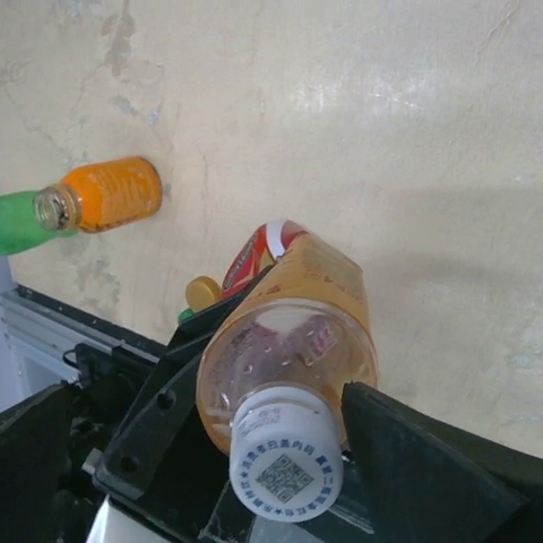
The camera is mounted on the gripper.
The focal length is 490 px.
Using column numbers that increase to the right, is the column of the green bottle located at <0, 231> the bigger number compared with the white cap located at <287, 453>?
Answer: no
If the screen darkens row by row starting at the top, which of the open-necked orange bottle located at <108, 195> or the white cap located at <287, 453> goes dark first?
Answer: the open-necked orange bottle
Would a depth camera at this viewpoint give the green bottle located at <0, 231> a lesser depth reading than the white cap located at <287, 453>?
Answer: no
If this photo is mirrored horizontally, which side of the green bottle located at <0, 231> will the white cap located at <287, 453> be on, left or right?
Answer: left
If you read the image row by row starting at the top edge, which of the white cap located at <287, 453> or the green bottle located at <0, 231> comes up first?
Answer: the green bottle
